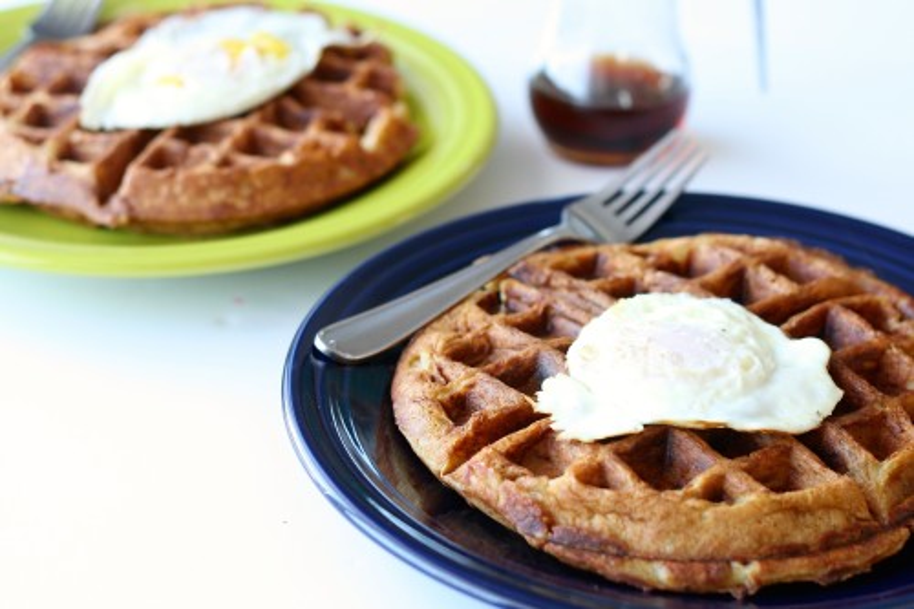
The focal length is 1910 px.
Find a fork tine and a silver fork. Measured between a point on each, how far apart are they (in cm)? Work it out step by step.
Fork tine: pixel (646, 172), depth ≈ 72.2 cm
Silver fork: pixel (578, 222), depth ≈ 68.5 cm
Difference in the image plane ≈ 3.4 cm
Depth difference = 72.2 - 68.5 = 3.7 cm
Total distance = √(difference in the image plane² + depth difference²) = √(3.4² + 3.7²) = 5.0 cm
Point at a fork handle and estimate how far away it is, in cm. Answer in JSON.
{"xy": [421, 304], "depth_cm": 62.9}
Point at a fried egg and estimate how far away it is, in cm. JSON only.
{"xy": [686, 372], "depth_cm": 56.4}
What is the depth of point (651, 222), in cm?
68.9
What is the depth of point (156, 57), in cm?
76.2
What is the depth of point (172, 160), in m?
0.725
